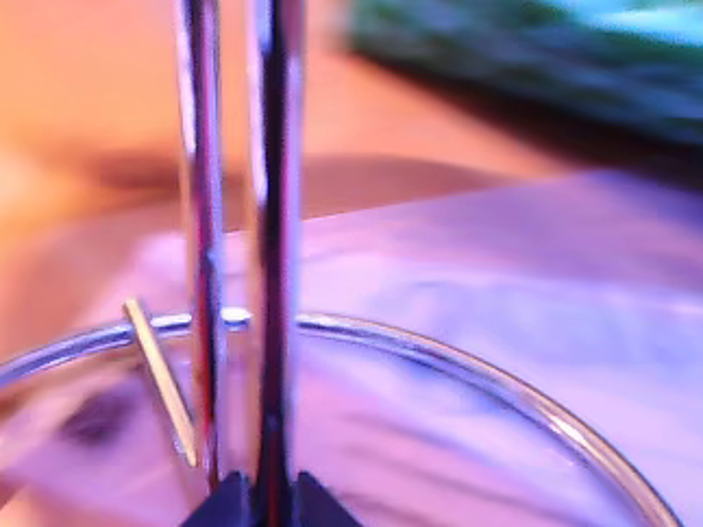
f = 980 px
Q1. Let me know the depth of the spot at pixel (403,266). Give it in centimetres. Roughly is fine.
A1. I'd estimate 21 cm.

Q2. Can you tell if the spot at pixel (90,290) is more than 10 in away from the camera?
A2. Nope.

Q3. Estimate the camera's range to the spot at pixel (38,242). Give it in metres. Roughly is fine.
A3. Maybe 0.22 m.

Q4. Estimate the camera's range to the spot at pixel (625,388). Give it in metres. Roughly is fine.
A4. Roughly 0.18 m from the viewpoint.

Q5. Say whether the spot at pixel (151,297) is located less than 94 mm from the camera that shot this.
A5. Nope.

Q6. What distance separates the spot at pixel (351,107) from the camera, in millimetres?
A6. It's 261 mm away.

